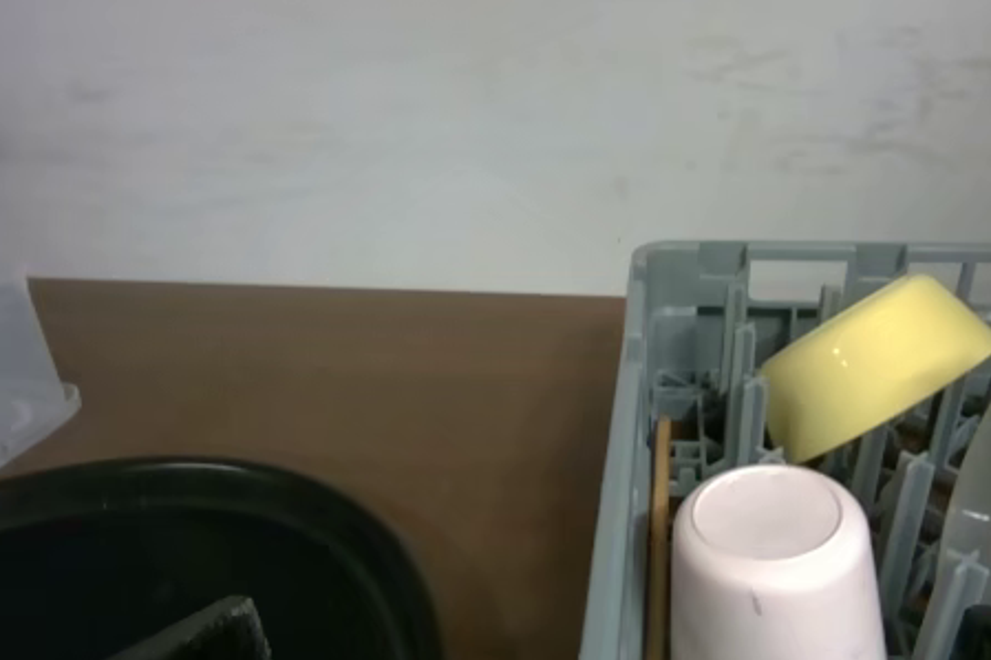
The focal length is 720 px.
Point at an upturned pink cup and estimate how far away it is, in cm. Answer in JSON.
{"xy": [773, 599], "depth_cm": 19.9}
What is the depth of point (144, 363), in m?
0.54
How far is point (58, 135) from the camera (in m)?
0.63
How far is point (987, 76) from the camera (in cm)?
51.5
